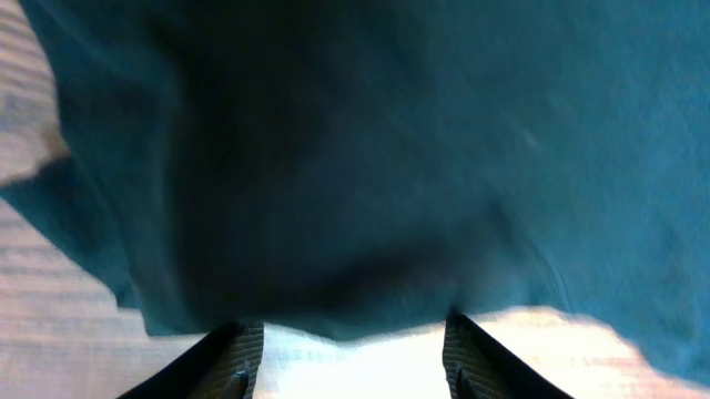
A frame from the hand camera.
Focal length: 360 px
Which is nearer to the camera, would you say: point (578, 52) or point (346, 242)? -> point (578, 52)
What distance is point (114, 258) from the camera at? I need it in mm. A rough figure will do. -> 96
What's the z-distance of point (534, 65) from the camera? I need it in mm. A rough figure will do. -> 79
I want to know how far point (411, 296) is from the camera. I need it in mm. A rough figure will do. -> 112
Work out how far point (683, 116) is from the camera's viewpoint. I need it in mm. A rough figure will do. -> 88
